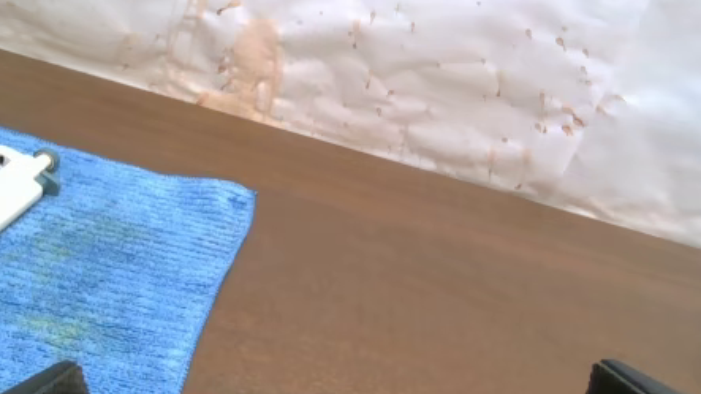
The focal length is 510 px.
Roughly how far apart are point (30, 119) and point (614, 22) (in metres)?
0.601

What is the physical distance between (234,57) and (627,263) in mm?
493

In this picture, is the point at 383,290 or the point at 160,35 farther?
the point at 160,35

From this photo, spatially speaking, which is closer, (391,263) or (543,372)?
(543,372)

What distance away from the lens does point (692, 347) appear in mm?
464

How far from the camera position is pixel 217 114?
0.598 m

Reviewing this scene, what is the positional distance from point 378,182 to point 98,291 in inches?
12.72

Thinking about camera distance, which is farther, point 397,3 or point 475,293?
point 397,3

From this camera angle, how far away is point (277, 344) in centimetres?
32.6

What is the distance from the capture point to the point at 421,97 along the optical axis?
601 millimetres

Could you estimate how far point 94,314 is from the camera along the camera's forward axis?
299 mm

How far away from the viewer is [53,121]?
47.9 centimetres

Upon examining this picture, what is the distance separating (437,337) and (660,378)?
0.619 ft

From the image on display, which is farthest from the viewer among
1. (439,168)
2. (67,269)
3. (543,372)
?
(439,168)

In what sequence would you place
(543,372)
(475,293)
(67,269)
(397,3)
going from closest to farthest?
(67,269)
(543,372)
(475,293)
(397,3)

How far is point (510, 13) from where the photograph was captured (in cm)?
56.0

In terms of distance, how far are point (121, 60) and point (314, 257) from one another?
1.190ft

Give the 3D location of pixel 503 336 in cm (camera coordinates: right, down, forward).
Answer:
(11.8, 10.8, 40.1)

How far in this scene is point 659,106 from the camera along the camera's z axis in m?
0.597

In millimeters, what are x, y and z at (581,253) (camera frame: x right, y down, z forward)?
(246, 61, 559)

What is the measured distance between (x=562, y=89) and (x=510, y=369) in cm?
35.1

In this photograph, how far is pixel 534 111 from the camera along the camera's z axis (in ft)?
1.976

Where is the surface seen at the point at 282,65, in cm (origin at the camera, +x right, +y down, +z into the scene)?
(-7.9, -15.1, 59.1)
